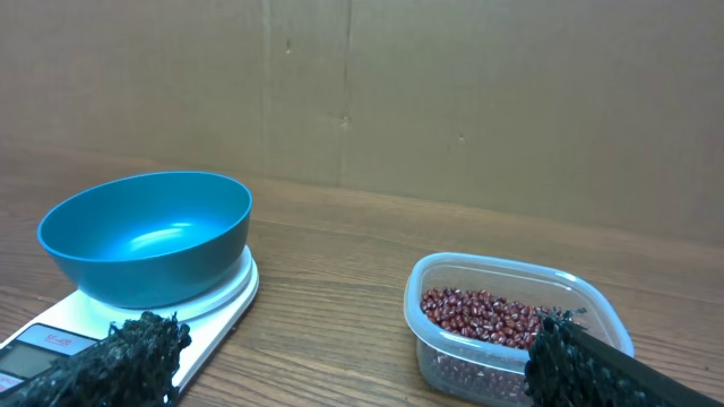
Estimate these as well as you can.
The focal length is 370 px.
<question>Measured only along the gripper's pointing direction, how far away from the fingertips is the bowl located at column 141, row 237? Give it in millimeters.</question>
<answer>Something like 259 mm.</answer>
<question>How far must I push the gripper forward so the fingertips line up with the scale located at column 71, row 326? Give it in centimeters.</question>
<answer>It's 15.8 cm.</answer>
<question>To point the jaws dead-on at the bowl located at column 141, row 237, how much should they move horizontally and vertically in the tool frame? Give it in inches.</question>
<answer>Move 9.0 in to the left and 4.8 in down.</answer>
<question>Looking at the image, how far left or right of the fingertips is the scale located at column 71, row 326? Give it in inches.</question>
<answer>Estimate: 9.4 in to the left.</answer>
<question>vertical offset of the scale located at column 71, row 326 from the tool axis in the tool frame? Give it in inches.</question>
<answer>It's 5.9 in down.</answer>
